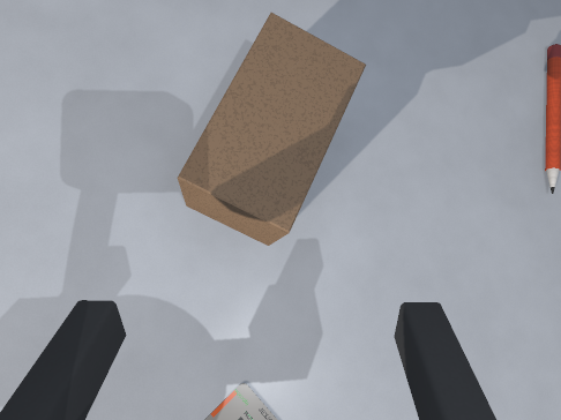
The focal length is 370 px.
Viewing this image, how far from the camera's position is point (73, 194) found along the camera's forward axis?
0.708 feet

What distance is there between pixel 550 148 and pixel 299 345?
0.24 m

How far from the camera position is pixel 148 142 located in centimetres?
22.9

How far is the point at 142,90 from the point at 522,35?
30.2cm

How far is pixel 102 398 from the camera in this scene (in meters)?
0.20

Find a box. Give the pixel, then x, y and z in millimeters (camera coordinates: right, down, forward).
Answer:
(270,132), at (-5, -37, 175)

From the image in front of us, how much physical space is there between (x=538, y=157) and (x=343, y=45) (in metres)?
0.17

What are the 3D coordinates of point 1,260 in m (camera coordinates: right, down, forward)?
(-0.152, 0.027, 0.203)

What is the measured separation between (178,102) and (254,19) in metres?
0.08

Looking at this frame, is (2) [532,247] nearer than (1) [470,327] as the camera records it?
No

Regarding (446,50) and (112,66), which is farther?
(446,50)

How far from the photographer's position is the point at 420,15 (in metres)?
0.29

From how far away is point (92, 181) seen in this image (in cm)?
21.9

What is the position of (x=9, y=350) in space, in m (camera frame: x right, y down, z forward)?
(-0.142, 0.074, 0.195)

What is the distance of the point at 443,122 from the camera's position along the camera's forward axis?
272mm

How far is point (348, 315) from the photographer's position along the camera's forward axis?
0.23m

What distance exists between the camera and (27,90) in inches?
8.74

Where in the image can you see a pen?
[553, 114]
